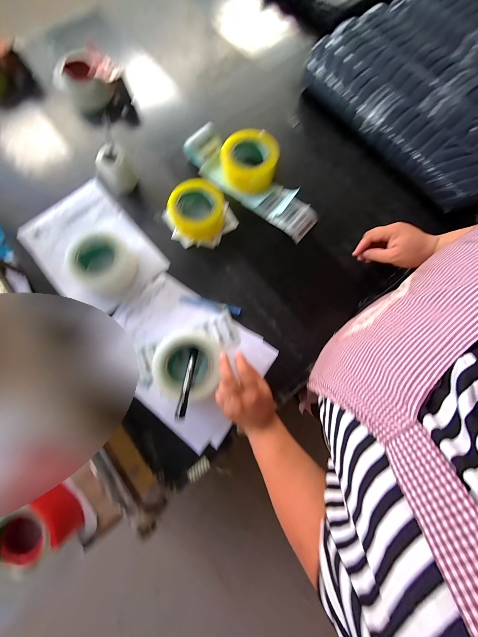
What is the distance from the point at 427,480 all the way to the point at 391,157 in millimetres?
656

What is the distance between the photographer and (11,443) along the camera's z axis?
48.7cm

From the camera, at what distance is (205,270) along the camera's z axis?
492mm

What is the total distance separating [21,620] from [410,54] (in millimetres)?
1308

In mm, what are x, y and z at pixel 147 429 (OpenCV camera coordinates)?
(-170, 206, 421)

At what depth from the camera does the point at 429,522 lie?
14.6 centimetres

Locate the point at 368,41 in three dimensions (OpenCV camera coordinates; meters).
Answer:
(0.310, -0.663, 0.542)

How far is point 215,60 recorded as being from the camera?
67.2 cm

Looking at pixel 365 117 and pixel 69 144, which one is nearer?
pixel 365 117

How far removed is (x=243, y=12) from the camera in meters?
0.759

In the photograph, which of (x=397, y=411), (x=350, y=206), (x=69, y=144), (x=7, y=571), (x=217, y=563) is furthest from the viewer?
(x=217, y=563)

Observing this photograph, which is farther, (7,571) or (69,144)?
(69,144)

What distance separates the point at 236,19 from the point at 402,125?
0.748 m

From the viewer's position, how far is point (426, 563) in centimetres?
14.4

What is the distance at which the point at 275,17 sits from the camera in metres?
0.724

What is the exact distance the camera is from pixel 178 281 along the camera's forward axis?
484mm

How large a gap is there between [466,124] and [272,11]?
72.3 cm

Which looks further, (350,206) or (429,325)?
(350,206)

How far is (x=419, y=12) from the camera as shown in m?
0.572

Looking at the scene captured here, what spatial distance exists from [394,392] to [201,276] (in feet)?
1.279

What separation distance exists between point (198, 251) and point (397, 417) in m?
0.447

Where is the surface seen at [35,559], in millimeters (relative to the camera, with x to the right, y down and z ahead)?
(-286, 338, 318)

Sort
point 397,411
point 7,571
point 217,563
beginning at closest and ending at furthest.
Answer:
point 397,411
point 7,571
point 217,563
